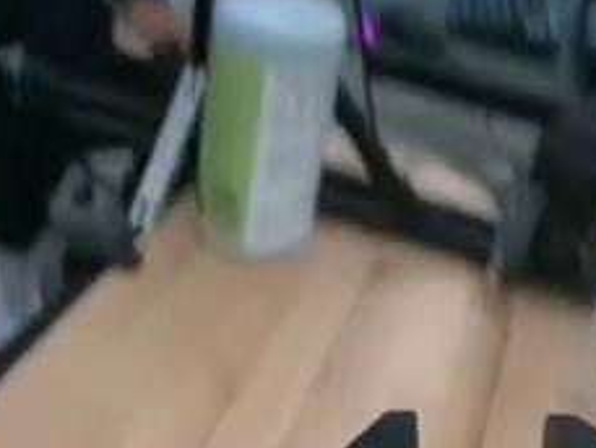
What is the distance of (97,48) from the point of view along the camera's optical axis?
945mm

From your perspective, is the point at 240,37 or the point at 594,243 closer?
the point at 240,37

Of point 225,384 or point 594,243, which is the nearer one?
point 225,384

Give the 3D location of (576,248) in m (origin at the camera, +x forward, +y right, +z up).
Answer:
(0.773, 0.263, -0.023)

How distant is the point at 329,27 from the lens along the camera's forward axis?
2.194 feet

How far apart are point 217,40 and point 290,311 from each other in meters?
0.220

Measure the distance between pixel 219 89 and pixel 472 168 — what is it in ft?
1.249

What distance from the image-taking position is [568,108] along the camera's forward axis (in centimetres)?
75.1

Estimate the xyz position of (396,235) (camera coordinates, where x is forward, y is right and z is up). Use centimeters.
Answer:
(82.8, 9.9, -1.2)

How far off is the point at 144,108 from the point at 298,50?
0.954 ft

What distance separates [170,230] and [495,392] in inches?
12.63

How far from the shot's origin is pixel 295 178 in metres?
0.721

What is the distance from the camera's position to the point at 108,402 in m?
0.594

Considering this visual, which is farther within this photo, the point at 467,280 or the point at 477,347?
the point at 467,280

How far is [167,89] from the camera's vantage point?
0.938 meters

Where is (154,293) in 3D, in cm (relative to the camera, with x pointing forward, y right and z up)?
(70.0, -11.2, -5.7)

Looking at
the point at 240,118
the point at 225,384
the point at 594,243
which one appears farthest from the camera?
the point at 594,243

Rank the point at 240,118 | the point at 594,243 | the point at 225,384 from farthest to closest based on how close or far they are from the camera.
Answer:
1. the point at 594,243
2. the point at 240,118
3. the point at 225,384

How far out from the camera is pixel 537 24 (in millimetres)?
1190

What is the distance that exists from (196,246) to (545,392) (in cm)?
32.5

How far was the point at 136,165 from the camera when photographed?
0.846 m

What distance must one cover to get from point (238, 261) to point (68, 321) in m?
0.157

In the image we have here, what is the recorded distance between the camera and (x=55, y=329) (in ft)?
2.130
